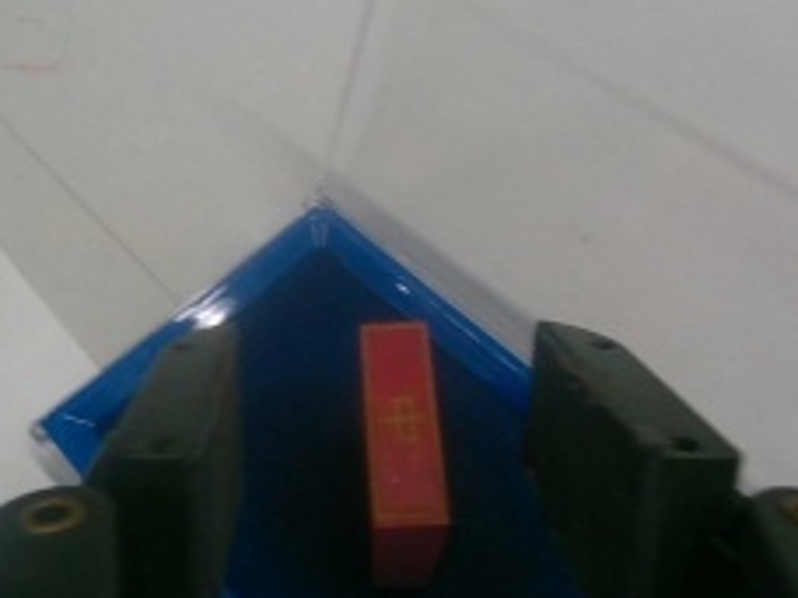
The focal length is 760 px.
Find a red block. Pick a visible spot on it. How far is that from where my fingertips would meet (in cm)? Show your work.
Where the fingertips would meet: pixel (377, 386), depth ~ 11.2 cm
Red block: pixel (404, 449), depth ~ 11.1 cm
Ahead = object depth - fingertip depth = 11.1 - 11.2 = -0.1 cm
Right of the fingertips ~ 0.4 cm
Down from the fingertips ~ 0.9 cm
Straight-line distance = sqrt(ahead**2 + right**2 + down**2) = sqrt((-0.1)**2 + 0.4**2 + 0.9**2) = 1.0 cm
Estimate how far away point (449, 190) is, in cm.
20.4
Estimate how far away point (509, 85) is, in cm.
22.1
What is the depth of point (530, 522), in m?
0.14
